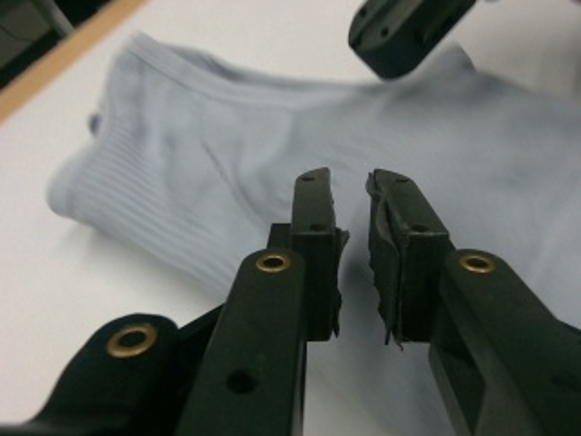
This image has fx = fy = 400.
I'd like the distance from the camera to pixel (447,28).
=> Approximately 5.2 inches
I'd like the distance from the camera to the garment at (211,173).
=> Approximately 7.3 inches
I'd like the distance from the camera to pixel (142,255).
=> Approximately 8.3 inches
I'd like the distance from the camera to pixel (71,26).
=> Approximately 61.0 inches
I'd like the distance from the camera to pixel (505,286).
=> Approximately 2.6 inches
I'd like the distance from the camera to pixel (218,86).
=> Approximately 8.9 inches
